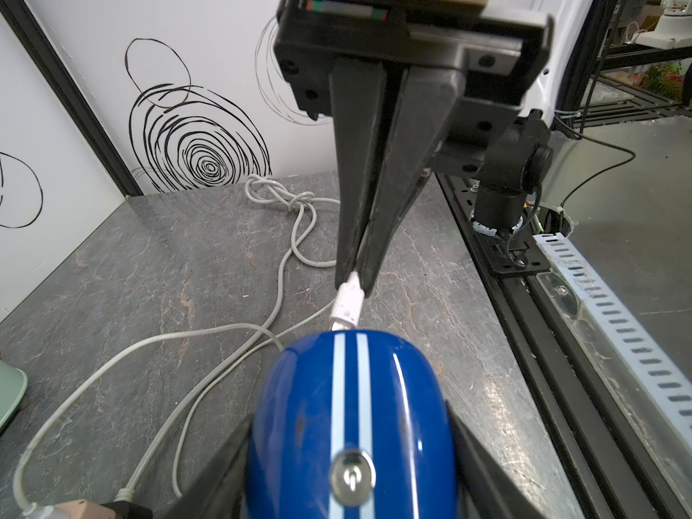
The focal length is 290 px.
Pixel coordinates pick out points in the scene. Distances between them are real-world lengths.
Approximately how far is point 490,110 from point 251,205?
532 mm

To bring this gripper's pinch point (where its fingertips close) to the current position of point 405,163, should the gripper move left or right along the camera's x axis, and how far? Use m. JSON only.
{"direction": "right", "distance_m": 0.020}

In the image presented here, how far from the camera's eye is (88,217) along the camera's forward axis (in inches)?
24.83

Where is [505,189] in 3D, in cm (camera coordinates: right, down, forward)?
(20.0, -8.2, 36.2)

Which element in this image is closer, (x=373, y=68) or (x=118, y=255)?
(x=373, y=68)

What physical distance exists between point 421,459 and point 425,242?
0.388 m

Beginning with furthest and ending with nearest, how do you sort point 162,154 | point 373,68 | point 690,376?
1. point 162,154
2. point 690,376
3. point 373,68

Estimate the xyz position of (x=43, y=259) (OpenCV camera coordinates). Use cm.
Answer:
(-55.5, 0.0, 54.2)

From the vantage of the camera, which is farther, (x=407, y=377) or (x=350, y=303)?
(x=350, y=303)

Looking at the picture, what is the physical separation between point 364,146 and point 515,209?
34.8 centimetres

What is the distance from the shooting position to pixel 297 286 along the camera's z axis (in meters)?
0.409

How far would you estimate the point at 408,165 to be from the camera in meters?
0.105

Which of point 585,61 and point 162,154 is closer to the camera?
point 585,61

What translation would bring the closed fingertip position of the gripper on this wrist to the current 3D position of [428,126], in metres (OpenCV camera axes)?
(0.028, -0.095, 0.007)

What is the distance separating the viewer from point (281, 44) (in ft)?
0.358

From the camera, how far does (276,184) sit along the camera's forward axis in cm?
54.5

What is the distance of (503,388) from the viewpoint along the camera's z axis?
0.275m

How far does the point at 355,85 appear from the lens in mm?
105

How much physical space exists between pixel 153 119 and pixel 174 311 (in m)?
0.474

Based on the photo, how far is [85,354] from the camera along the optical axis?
1.243ft

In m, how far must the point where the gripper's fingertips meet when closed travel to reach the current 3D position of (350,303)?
0.038

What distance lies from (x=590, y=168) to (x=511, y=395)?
0.460 meters

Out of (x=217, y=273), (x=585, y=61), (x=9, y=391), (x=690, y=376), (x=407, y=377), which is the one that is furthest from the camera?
(x=585, y=61)

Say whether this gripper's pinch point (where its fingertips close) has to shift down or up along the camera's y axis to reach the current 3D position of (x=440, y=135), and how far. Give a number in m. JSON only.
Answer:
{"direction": "up", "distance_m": 0.092}

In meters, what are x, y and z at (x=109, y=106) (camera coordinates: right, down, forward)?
(-0.514, -0.311, 0.641)

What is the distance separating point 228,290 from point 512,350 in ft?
1.218

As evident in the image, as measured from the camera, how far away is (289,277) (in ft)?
1.392
